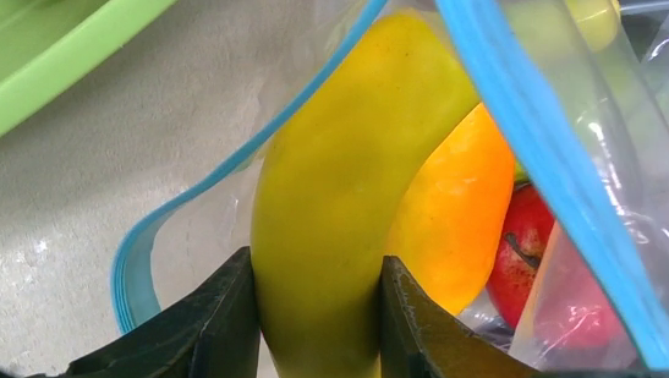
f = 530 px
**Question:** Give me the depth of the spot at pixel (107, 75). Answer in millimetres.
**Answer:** ~188 millimetres

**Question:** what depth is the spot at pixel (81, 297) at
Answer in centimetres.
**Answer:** ~21.0 centimetres

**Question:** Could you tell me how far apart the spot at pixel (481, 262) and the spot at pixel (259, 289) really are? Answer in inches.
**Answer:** ~4.8 inches

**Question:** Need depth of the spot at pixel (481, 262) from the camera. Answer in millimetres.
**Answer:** ~219 millimetres

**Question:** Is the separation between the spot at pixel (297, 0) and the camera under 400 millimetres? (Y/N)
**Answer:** Y

